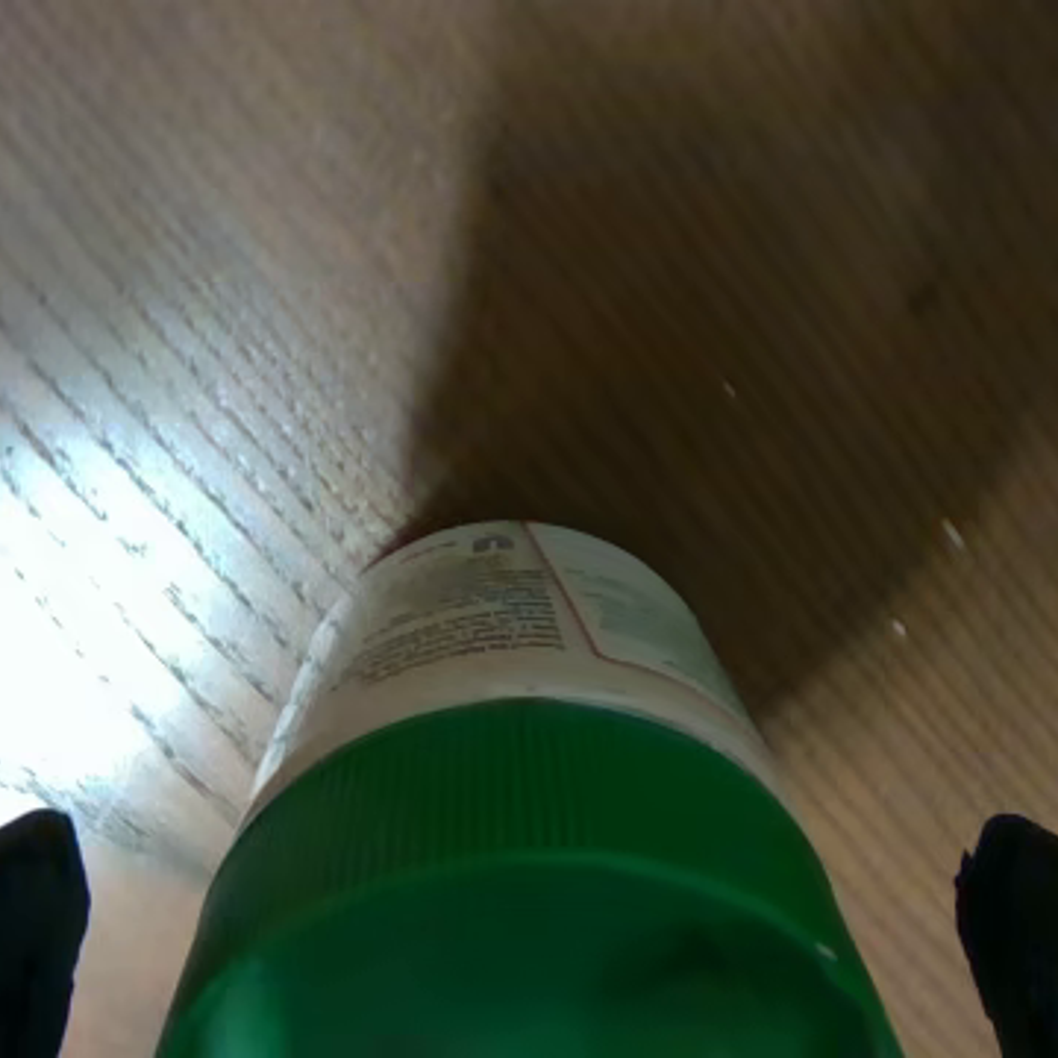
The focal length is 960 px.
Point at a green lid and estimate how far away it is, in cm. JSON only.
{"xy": [524, 883], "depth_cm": 7.1}
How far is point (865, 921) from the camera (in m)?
0.175
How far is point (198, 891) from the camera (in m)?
0.168
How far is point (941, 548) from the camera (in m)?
0.152
